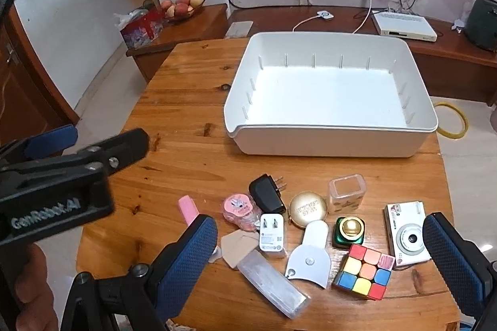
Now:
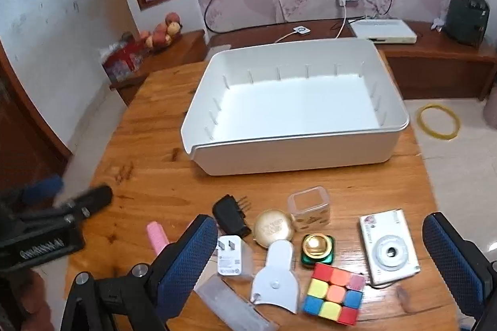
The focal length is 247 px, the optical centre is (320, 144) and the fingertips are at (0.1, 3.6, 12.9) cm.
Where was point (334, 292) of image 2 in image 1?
[366, 269]
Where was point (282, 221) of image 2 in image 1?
[317, 203]
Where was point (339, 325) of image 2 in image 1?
[367, 300]
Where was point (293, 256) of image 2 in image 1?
[328, 236]
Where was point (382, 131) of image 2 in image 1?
[413, 130]
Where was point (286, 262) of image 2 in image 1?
[321, 241]
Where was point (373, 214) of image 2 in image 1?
[398, 204]
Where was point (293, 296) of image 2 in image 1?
[325, 272]
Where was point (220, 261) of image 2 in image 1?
[262, 237]
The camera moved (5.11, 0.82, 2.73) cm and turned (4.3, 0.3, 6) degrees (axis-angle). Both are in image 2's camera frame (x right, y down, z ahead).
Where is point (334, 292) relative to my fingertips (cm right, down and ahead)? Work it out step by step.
In image 1: (366, 269)
Lens distortion: too large to triangulate
Depth ≈ 20.5 cm
Right of the camera ≈ 1.3 cm
Down from the camera ≈ 14.1 cm
Offset = (right, down, depth) − fingertips = (1.3, 14.1, 20.5) − (0.1, 3.6, 12.9) = (1.2, 10.5, 7.6) cm
Would the fingertips close on that exact spot? no
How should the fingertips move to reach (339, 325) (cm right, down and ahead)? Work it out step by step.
In image 1: (367, 300)
Lens distortion: too large to triangulate
Depth ≈ 22.3 cm
Right of the camera ≈ 2.1 cm
Down from the camera ≈ 20.4 cm
Offset = (right, down, depth) − fingertips = (2.1, 20.4, 22.3) − (0.1, 3.6, 12.9) = (2.0, 16.8, 9.4) cm
Would the fingertips close on that exact spot? no
